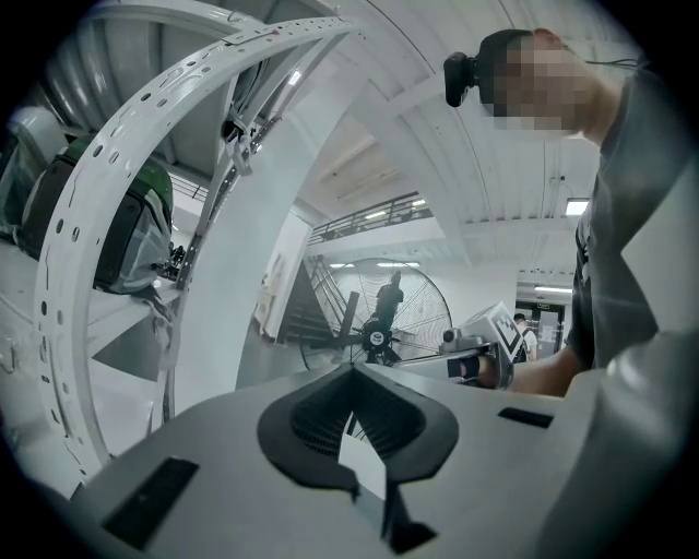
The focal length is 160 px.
Find the distance between the spot at pixel (x=345, y=368) and the camera. Use m. Digits only. Answer: 0.10
1 metre: is the spot at pixel (x=268, y=300) farther than that from the camera? True or false? Answer: true
Does the spot at pixel (x=445, y=249) sit beyond the 2 metres mark from the camera? True or false? Answer: true
Find the depth of the spot at pixel (x=235, y=155). Use m. Digits only. Answer: 0.25
Distance, the spot at pixel (x=445, y=200) to the spot at pixel (x=345, y=368)? Use m. Digits only. Answer: 2.46
